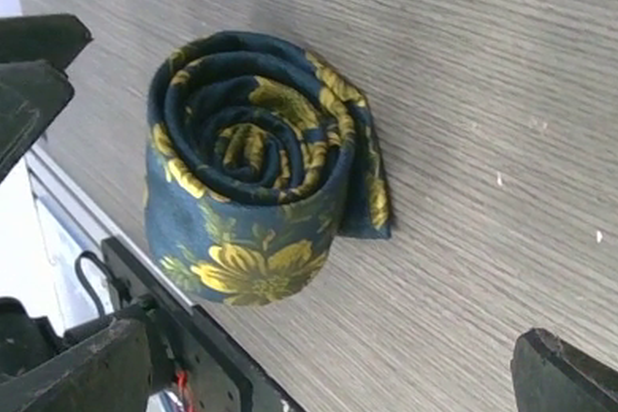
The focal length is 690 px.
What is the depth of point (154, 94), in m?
0.225
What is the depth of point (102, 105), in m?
0.451
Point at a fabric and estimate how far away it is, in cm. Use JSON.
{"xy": [265, 164], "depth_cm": 23.3}
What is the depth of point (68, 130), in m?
0.530
